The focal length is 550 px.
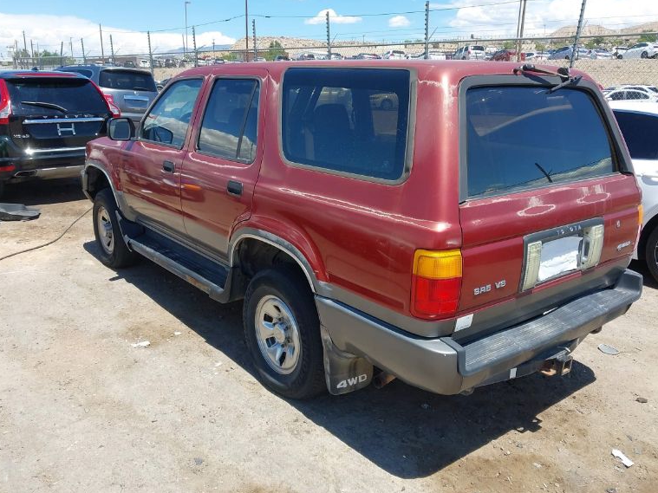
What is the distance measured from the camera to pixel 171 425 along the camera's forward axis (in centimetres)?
316

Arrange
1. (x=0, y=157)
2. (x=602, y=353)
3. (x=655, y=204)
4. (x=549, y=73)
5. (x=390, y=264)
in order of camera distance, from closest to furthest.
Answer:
(x=390, y=264) → (x=549, y=73) → (x=602, y=353) → (x=655, y=204) → (x=0, y=157)

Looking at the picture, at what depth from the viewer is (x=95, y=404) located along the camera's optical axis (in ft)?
11.0

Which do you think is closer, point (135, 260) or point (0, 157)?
point (135, 260)

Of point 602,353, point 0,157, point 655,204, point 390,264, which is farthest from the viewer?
point 0,157

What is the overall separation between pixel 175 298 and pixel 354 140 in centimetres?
281

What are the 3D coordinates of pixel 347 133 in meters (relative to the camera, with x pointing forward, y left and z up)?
(2.89, -0.09, 0.59)

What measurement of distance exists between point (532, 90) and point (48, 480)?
318 centimetres

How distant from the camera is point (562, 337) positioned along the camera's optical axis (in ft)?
9.41

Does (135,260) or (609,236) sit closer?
(609,236)

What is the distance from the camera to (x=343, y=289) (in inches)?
109

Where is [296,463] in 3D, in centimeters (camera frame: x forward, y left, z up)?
(287, 17, -113)

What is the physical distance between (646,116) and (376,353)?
443 centimetres

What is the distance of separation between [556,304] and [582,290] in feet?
0.83

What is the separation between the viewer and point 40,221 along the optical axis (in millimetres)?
7290

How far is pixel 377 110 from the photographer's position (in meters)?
2.73

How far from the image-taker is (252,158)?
3419 millimetres

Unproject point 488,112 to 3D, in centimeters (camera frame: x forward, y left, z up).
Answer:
(268, -77, 65)

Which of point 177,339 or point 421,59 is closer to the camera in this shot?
point 421,59

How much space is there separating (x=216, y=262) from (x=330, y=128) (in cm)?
152

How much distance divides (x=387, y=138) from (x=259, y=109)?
110 centimetres

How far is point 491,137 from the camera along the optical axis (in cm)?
268

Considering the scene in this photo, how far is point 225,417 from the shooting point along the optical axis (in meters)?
3.24
